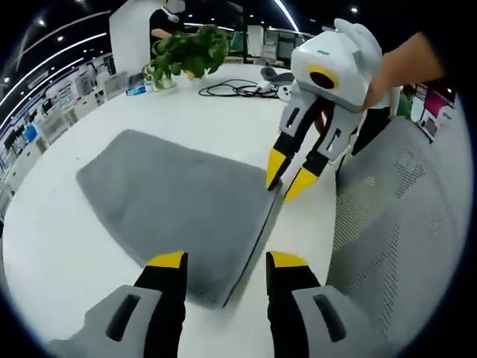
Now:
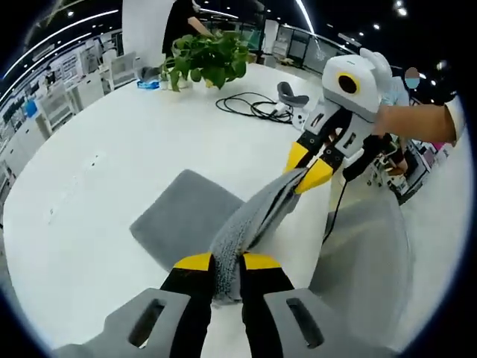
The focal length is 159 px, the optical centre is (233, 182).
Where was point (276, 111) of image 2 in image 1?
[260, 88]
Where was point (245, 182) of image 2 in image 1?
[225, 144]
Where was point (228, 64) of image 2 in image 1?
[205, 53]
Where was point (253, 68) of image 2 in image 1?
[239, 66]
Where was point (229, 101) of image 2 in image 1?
[212, 89]
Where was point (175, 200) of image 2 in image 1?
[145, 168]
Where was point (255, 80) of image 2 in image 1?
[241, 73]
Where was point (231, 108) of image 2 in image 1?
[214, 93]
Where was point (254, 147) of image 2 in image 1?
[236, 116]
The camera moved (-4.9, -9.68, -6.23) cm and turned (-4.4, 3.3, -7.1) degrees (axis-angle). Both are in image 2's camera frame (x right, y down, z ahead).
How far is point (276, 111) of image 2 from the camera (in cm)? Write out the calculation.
Match in image 1: (260, 88)
Lens distortion: too large to triangulate
Depth: about 54.5 cm
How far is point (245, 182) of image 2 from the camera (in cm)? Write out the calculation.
Match in image 1: (225, 144)
Lens distortion: small
With the camera's turn undone = (225, 144) rotated by (4.4, -3.3, 7.1) degrees = (221, 129)
Parallax in y = 129 - 182 = -53 px
Pixels from centre = 129 - 182 = -53 px
Depth = (focal length * move down - pixels from centre * move ahead) / parallax = (159 * (-9.68) - (-53) * (-6.23)) / (-53) = (-1539.12 - 330.19) / (-53) = -1869.31 / (-53) = 35.3 cm
